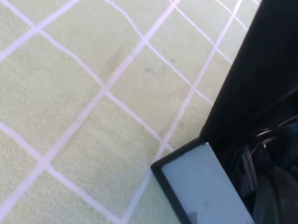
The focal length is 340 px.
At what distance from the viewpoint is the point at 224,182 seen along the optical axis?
13.3cm

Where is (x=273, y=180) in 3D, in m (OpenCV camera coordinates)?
(0.036, 0.020, 0.098)

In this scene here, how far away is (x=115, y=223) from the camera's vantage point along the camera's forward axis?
132mm

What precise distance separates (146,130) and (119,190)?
0.034 m

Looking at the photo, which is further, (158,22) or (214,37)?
(214,37)

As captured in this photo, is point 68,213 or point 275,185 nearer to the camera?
point 275,185

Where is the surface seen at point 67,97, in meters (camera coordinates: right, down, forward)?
(-0.034, -0.006, 0.142)

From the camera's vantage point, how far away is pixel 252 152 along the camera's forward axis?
163mm

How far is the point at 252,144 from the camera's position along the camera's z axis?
0.543 ft

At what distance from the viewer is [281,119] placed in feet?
0.573

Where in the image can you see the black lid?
[281, 55]

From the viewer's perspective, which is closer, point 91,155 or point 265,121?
point 91,155

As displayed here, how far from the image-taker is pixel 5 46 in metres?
0.137

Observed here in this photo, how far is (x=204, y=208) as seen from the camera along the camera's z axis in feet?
0.459

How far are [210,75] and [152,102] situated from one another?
5.5cm

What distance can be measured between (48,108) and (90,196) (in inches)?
1.50

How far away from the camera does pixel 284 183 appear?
0.313 ft

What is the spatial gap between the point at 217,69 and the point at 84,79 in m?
0.097
